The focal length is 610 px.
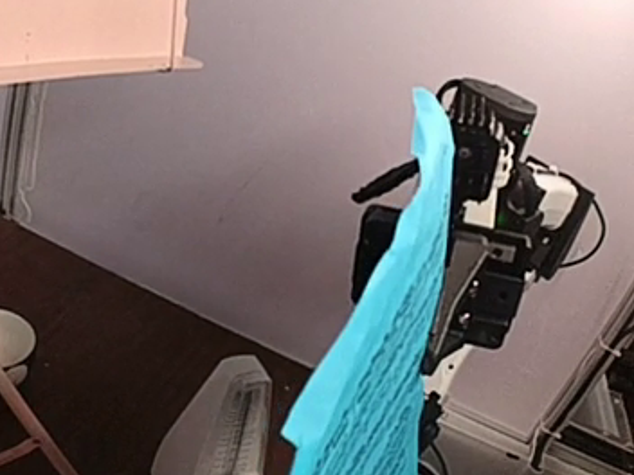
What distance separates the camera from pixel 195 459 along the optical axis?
1.795ft

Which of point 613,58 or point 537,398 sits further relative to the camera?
point 537,398

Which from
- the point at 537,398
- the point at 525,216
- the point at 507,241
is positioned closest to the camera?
the point at 507,241

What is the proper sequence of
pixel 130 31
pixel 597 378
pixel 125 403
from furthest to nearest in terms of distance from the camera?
pixel 597 378
pixel 125 403
pixel 130 31

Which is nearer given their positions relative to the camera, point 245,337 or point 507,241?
point 507,241

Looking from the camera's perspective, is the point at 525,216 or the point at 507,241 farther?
the point at 525,216

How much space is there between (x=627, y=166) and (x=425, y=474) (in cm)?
49.8

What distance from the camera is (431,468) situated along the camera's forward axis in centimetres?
78.0

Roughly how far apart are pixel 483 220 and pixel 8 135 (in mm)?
907

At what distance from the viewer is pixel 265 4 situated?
2.659 ft

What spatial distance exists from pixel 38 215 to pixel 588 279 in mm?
936

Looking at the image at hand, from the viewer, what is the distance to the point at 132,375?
29.66 inches

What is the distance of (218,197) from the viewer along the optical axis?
36.58 inches

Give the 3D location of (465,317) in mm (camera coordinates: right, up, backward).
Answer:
(84, -44, -332)

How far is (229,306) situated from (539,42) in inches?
24.63

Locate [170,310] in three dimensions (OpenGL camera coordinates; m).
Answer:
(-0.225, -0.111, -0.906)

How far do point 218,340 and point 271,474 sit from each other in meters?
0.254

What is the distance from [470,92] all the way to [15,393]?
399 millimetres

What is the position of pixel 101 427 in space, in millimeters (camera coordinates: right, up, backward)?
(-252, -221, -655)

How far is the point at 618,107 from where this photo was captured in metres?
0.726

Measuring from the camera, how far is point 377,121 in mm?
825

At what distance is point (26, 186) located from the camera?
1019 millimetres

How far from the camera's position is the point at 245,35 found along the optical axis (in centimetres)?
83.2
